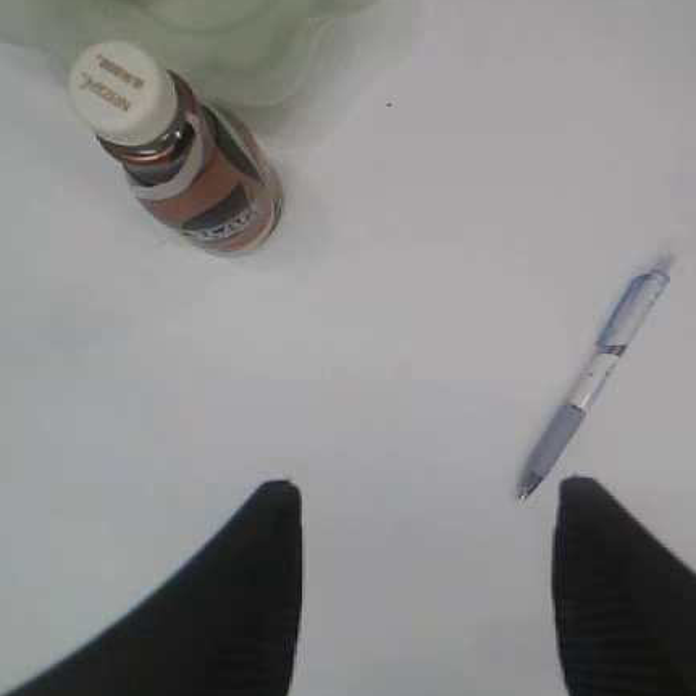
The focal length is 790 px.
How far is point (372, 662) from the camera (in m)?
0.405
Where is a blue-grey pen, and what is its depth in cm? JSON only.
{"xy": [646, 288], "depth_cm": 41.2}
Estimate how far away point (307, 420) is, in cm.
41.6
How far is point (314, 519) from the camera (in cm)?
41.2
